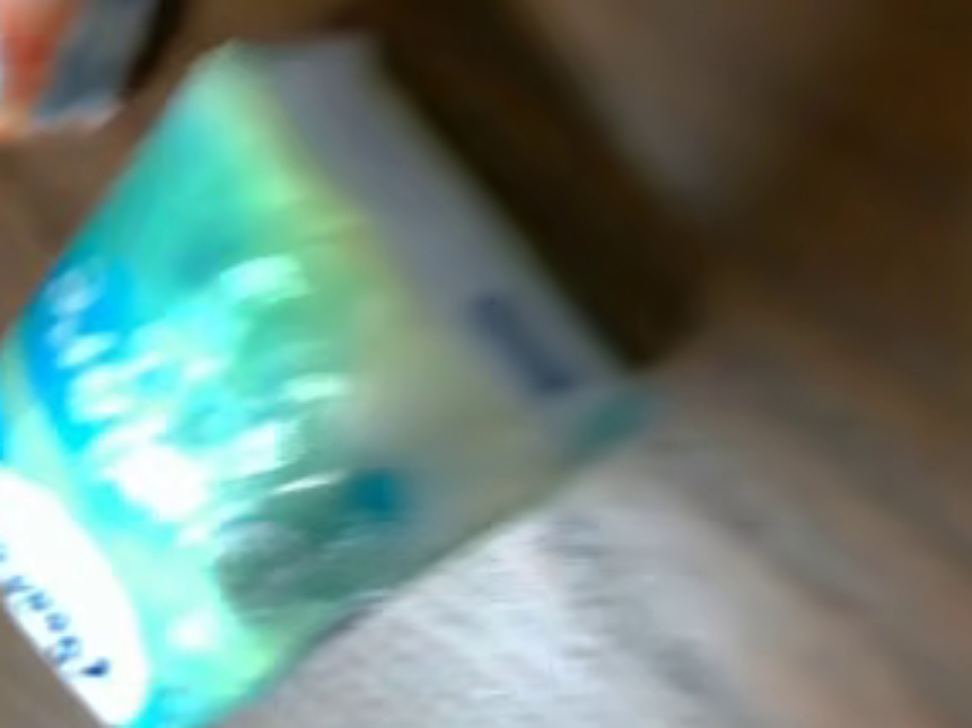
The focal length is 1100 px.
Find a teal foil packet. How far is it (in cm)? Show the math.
Location: (299, 380)
Edges: (96, 211), (391, 587)
Span in the image = sqrt((391 - 96)^2 + (587 - 211)^2) = 478 px
True span ≈ 4.6 cm
Depth = focal length * true span / span in the image = 1100 * 4.6 / 478 = 10.6 cm
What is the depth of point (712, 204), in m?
0.112
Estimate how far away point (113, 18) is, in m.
0.115
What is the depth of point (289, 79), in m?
0.100
